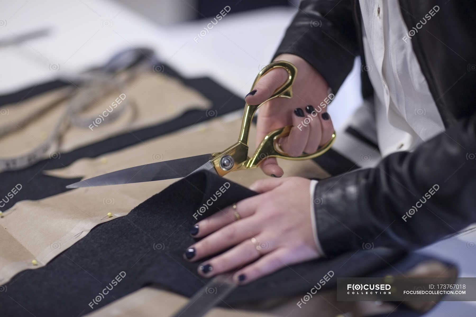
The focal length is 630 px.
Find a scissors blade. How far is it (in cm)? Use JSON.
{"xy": [150, 172], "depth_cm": 55.4}
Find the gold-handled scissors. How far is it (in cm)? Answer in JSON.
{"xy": [221, 158], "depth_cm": 56.1}
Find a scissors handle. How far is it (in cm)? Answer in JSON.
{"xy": [270, 140], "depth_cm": 59.1}
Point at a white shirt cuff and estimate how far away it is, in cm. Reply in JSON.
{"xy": [314, 215], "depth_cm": 50.4}
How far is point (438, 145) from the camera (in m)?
0.48
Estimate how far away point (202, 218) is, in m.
0.54
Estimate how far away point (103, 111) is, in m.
0.76
